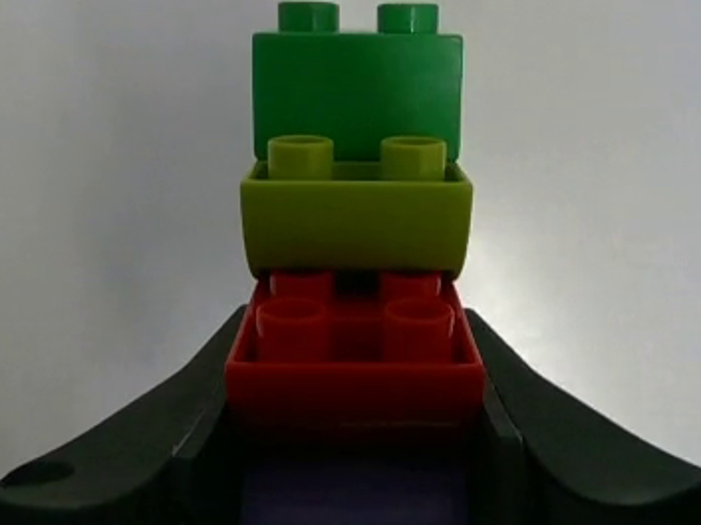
1. The red studded plastic brick — depth? A rough figure will do. Say it as you would aloud.
ten centimetres
2. Width across the red studded plastic brick, please. A rough figure will do. Say it as you would aloud.
three centimetres
